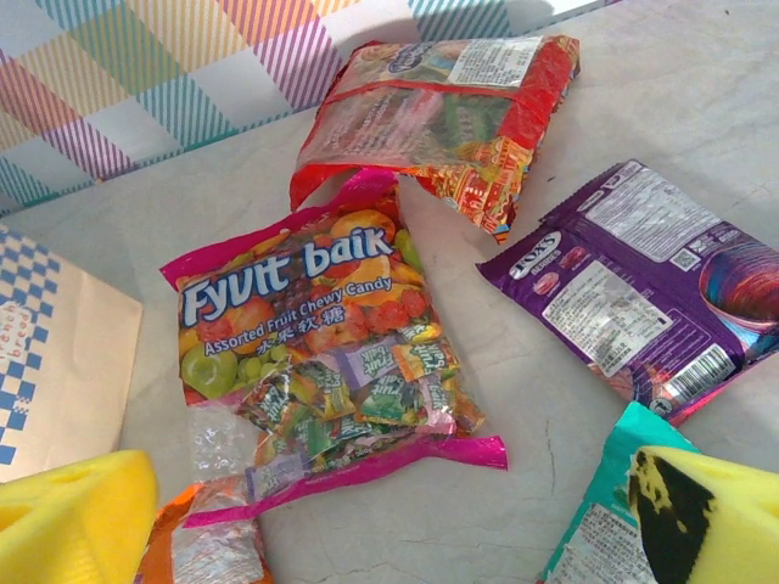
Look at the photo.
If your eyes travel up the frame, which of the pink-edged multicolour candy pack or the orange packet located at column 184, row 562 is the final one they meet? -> the pink-edged multicolour candy pack
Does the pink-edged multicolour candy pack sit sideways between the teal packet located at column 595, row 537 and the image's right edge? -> no
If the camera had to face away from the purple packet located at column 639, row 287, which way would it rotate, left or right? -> left
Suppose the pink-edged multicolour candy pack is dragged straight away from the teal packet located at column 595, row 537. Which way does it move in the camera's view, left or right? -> left
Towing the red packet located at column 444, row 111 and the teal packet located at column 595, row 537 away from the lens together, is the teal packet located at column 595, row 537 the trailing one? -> yes
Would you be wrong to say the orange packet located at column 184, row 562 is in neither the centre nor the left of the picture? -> yes
